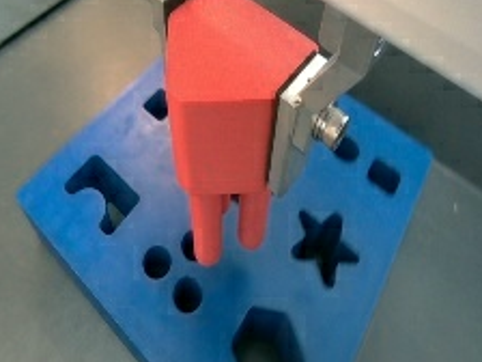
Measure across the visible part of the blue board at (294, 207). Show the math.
True size: about 23.5 cm
Opposite edges: (136, 352), (386, 124)
Size in pixels = sqrt((386 - 136)^2 + (352 - 124)^2) = 338 px
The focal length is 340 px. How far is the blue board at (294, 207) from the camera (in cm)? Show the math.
Distance = focal length * true size / size in pixels = 340 * 23.5 / 338 = 23.6 cm
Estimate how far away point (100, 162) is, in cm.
25.9
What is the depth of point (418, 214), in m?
0.301
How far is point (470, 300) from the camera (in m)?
0.267
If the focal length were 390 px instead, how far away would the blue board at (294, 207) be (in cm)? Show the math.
Distance = focal length * true size / size in pixels = 390 * 23.5 / 338 = 27.1 cm
